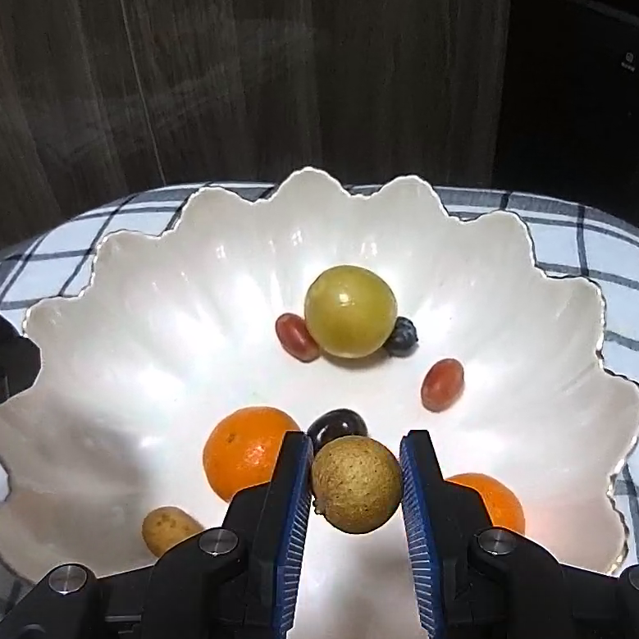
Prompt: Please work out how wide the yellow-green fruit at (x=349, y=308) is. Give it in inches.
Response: 1.9 in.

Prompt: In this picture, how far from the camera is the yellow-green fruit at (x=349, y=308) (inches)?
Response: 9.8 in.

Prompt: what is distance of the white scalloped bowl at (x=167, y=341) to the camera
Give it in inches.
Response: 10.8 in.

